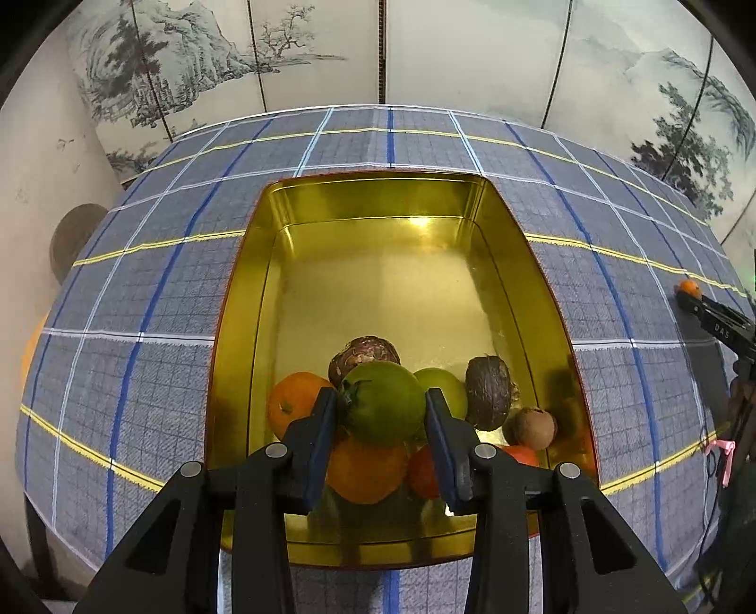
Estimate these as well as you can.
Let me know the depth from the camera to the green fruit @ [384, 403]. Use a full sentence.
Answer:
The camera sees the green fruit @ [384, 403] at a depth of 10.1 centimetres.
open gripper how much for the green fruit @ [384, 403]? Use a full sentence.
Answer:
Measured across, the green fruit @ [384, 403] comes to 3.0 centimetres.
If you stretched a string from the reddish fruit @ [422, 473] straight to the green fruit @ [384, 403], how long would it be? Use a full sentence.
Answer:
The reddish fruit @ [422, 473] and the green fruit @ [384, 403] are 4.6 centimetres apart.
